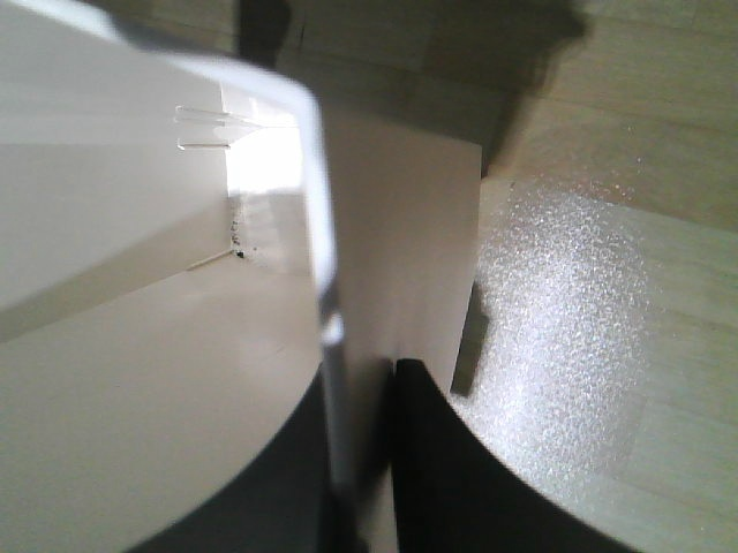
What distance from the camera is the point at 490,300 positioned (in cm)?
83.2

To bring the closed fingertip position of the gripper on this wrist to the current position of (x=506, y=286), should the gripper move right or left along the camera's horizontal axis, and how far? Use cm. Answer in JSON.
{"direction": "right", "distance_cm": 19.7}

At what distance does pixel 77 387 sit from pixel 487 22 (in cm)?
74.2

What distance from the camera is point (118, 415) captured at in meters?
0.29

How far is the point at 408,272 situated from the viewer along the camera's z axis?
0.13 metres

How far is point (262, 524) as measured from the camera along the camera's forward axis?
0.06m

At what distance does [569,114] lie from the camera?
2.657 feet

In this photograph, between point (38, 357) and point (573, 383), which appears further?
point (573, 383)

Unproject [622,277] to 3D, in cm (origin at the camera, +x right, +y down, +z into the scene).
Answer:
(34.5, 2.7, 79.1)

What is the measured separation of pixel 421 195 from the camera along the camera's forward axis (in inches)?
5.53

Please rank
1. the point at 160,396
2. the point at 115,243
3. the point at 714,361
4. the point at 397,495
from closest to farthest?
the point at 397,495 < the point at 160,396 < the point at 115,243 < the point at 714,361

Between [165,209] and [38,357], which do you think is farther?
[165,209]

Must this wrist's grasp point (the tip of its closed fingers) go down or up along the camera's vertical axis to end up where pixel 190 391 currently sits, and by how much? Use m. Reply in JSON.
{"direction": "down", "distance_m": 0.048}

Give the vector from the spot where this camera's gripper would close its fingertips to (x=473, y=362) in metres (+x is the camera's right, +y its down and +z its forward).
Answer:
(0.150, 0.125, 0.718)

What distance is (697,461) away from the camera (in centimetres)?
77.0

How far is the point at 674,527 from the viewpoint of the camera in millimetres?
776

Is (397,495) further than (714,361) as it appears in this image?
No

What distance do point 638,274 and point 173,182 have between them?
618mm

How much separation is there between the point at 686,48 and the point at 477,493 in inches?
34.45

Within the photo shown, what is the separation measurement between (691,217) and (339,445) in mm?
818

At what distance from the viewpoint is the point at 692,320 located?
77.1 centimetres

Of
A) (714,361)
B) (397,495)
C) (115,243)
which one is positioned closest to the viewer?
(397,495)

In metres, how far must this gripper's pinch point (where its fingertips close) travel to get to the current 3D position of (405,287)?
0.03

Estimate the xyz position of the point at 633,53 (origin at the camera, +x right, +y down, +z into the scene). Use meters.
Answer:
(0.361, -0.281, 0.792)

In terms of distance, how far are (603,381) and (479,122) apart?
0.41m

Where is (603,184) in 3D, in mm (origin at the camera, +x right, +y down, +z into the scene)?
(323, -101, 799)

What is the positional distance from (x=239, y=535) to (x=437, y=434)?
0.115ft
